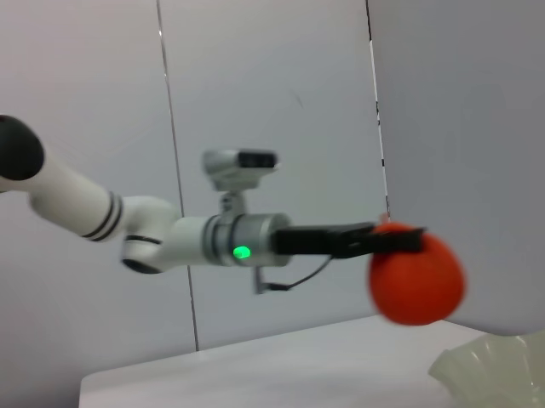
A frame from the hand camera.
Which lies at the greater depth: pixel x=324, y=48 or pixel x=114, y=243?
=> Pixel x=324, y=48 is the more distant one.
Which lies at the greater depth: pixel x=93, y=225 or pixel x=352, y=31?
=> Pixel x=352, y=31 is the more distant one.
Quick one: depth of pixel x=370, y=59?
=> Roughly 1020 millimeters.
